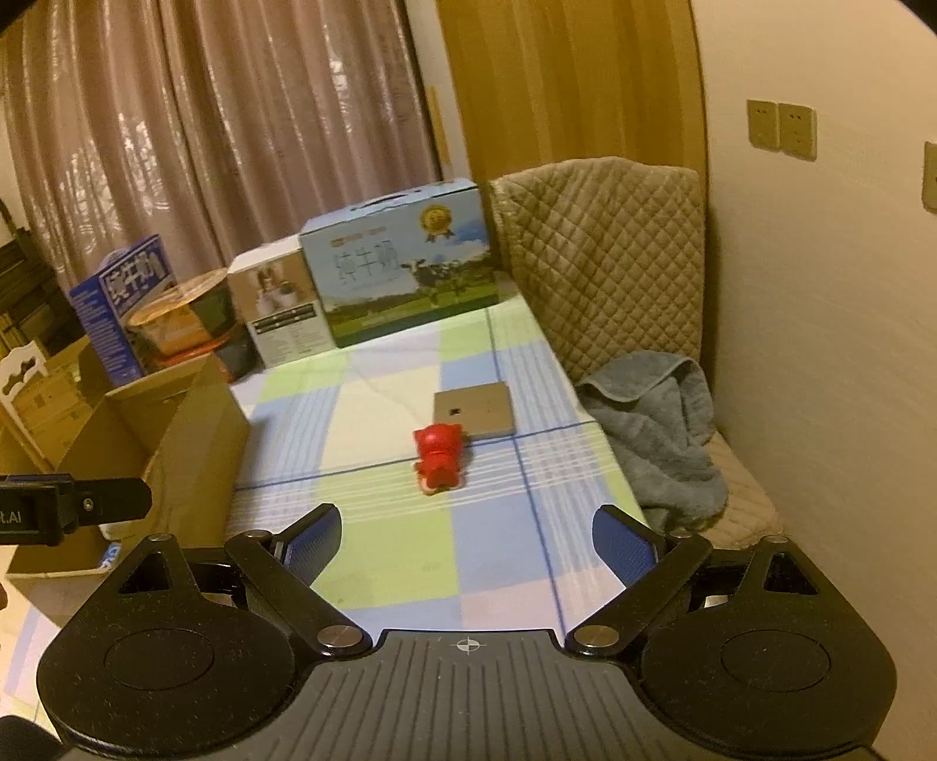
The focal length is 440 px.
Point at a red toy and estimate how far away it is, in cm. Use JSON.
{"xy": [440, 442], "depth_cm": 42.9}
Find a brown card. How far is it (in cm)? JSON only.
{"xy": [483, 410], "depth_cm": 49.6}
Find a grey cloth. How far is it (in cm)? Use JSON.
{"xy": [649, 400], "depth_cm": 78.2}
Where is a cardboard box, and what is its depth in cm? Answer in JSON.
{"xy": [404, 260], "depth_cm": 63.1}
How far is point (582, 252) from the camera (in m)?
0.747
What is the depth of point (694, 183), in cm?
69.0
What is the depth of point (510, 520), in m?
0.382
